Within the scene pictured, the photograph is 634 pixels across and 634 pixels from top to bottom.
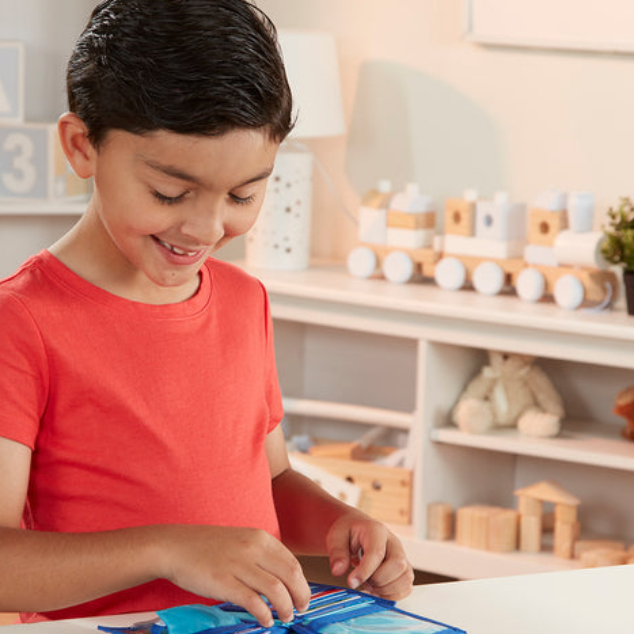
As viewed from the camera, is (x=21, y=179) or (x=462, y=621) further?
(x=21, y=179)

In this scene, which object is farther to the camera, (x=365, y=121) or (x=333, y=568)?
(x=365, y=121)

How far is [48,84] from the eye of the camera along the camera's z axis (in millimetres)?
3718

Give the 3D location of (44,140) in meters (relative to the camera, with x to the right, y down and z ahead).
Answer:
(-0.65, -0.42, 3.61)

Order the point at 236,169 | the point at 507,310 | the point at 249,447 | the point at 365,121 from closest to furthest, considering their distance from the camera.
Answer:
the point at 236,169 → the point at 249,447 → the point at 507,310 → the point at 365,121

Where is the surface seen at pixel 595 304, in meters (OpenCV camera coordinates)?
(0.54, -0.02, 2.92)

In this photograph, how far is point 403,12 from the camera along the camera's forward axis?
11.3ft

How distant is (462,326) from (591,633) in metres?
1.80

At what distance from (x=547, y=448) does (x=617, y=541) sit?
328 millimetres

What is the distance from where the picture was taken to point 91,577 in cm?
112

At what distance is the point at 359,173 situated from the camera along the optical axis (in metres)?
3.54

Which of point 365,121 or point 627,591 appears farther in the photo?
point 365,121

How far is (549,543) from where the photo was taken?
3.08 m

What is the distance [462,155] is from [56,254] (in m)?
2.18

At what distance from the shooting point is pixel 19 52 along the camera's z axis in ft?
11.8

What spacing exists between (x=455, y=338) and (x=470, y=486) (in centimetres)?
39

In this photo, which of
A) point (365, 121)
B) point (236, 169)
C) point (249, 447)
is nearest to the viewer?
point (236, 169)

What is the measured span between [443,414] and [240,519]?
5.91 feet

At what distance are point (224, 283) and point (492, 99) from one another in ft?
6.63

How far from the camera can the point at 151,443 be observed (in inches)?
49.8

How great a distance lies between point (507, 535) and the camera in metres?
3.00

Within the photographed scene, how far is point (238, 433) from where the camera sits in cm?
132

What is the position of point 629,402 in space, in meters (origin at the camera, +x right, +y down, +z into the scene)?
(0.60, 0.16, 2.92)
